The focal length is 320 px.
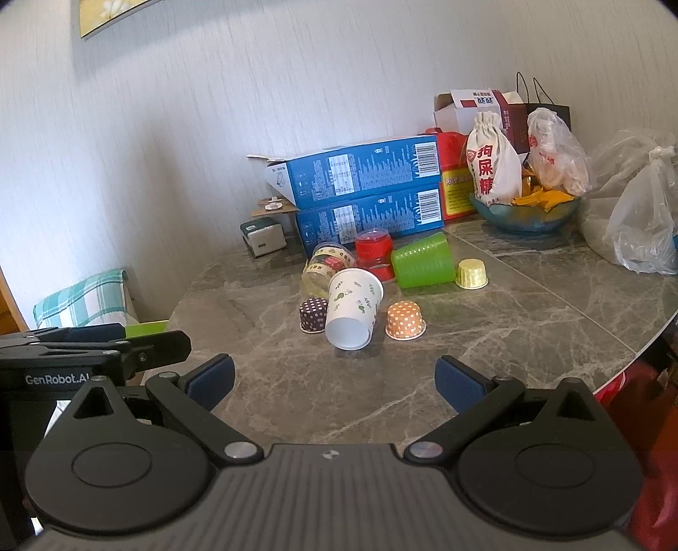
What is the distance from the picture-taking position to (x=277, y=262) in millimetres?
680

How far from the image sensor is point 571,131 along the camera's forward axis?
694 mm

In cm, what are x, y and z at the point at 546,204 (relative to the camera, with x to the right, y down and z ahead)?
(36.4, -13.9, 44.6)

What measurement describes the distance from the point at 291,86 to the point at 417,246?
61.3 centimetres

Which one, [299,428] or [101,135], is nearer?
[299,428]

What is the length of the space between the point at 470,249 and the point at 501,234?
0.313 ft

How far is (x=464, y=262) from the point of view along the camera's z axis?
43.6cm

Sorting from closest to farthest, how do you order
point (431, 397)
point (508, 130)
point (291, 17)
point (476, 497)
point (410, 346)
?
1. point (476, 497)
2. point (431, 397)
3. point (410, 346)
4. point (291, 17)
5. point (508, 130)

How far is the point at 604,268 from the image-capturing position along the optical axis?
36.7 centimetres

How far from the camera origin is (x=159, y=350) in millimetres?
151

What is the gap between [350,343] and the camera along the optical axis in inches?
14.05

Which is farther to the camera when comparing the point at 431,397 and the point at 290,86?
the point at 290,86

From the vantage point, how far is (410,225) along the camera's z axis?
66.0 centimetres

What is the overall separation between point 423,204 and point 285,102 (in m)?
0.467

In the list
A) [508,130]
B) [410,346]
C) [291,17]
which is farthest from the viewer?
[508,130]

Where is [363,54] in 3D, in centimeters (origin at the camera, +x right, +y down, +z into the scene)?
(7.8, -65.3, 72.0)

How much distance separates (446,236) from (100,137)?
3.240ft

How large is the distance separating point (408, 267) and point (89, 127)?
3.218 ft

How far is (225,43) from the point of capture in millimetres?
642

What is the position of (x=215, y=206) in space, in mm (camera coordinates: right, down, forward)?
(-338, -220, 825)

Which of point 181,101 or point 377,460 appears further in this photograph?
point 181,101

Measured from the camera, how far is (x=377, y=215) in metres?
0.640

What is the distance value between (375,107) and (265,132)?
318 mm
